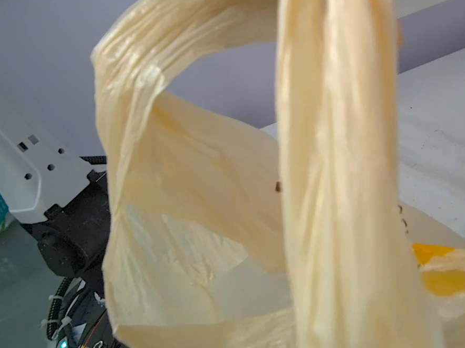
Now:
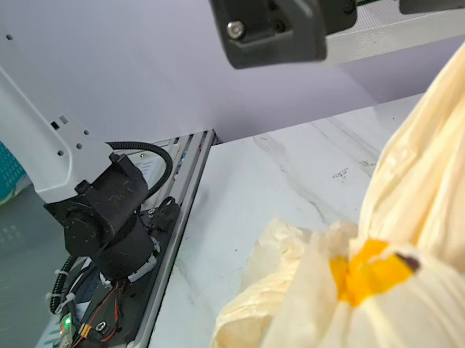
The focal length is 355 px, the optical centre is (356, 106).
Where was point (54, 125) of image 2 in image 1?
[22, 146]
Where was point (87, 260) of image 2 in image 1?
[82, 282]
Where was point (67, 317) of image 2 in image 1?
[63, 342]
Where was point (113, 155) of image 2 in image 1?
[91, 173]
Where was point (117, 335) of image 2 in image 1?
out of view
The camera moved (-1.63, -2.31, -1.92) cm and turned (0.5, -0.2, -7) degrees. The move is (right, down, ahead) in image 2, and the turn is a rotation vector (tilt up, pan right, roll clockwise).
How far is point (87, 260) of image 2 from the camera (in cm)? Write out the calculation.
In image 1: (82, 282)
Lens distortion: small, but non-square pixels can throw off triangulation
Depth ≈ 49.5 cm
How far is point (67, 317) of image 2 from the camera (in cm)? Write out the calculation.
In image 1: (63, 342)
Lens distortion: small, but non-square pixels can throw off triangulation
Depth ≈ 41.3 cm
